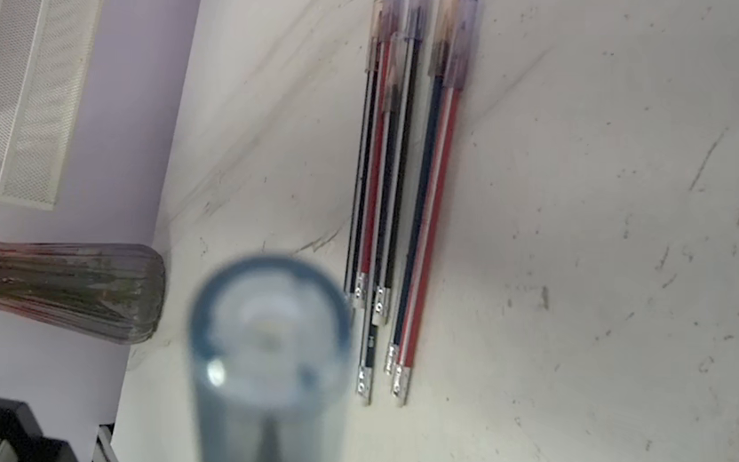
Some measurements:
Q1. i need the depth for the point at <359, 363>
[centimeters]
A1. 34.3

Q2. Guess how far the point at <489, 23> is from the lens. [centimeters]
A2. 31.0

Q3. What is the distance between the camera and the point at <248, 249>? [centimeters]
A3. 49.2

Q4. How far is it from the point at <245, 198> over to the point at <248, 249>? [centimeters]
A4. 4.5

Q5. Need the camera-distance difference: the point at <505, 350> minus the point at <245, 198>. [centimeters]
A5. -23.6

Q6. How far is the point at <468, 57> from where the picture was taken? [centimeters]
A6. 31.7

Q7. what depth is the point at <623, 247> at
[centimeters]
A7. 24.1

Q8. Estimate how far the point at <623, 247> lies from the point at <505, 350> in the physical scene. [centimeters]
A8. 6.4

